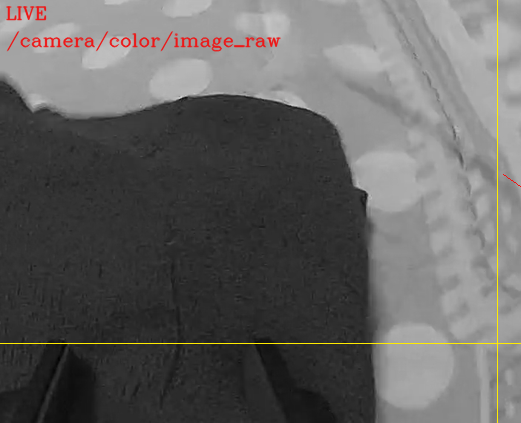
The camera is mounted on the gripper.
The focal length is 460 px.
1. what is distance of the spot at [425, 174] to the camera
About 176 millimetres from the camera.
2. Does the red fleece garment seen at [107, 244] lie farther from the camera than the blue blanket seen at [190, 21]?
No.
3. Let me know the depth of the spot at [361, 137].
It's about 187 millimetres away.
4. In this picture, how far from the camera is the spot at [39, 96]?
Its depth is about 222 millimetres.
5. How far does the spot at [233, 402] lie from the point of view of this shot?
That's 109 millimetres.
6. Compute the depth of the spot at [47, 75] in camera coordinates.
I'd estimate 233 millimetres.
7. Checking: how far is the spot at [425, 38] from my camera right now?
227 millimetres or so.
